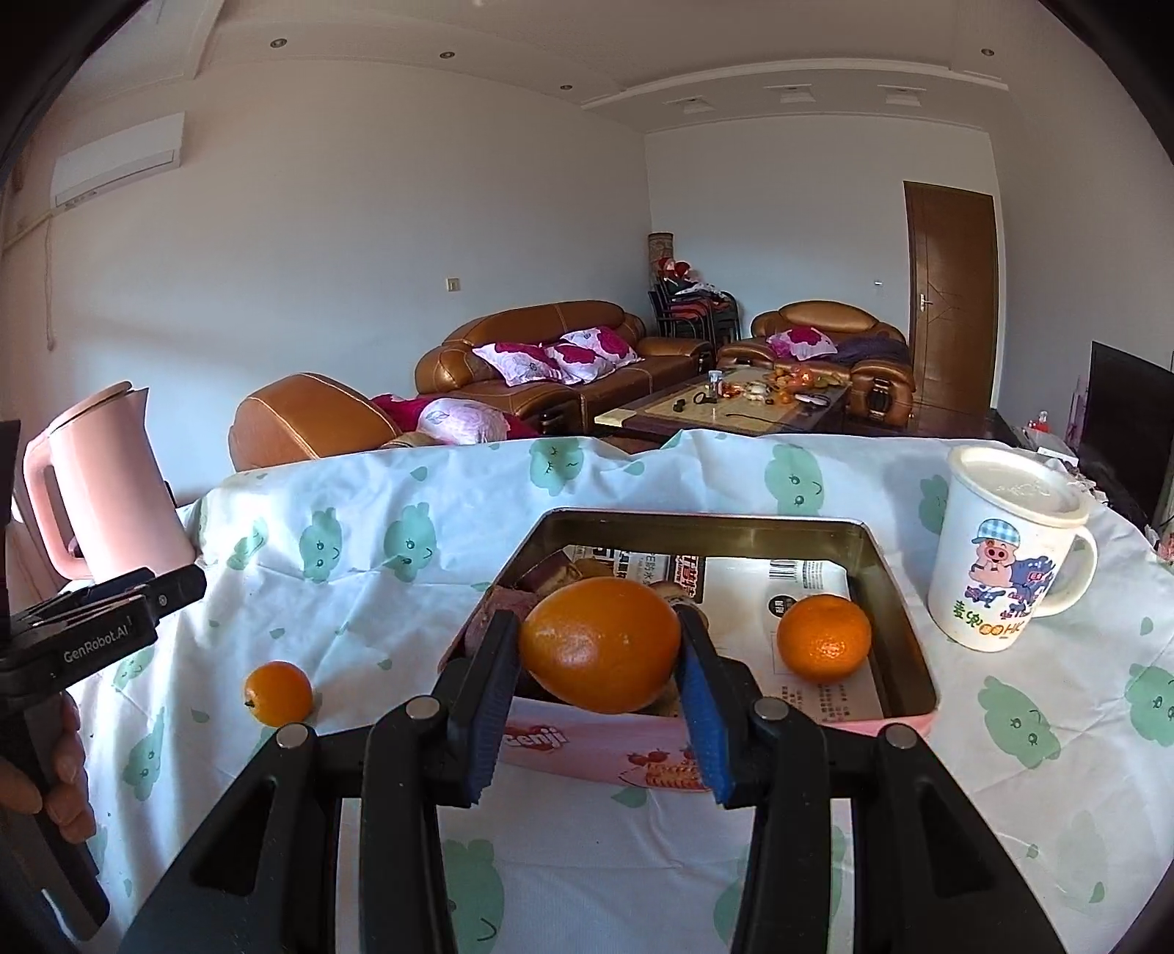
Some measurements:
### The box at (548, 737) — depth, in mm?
About 153 millimeters

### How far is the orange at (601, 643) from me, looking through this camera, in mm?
About 99 millimeters

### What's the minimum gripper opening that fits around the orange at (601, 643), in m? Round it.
About 0.04 meters

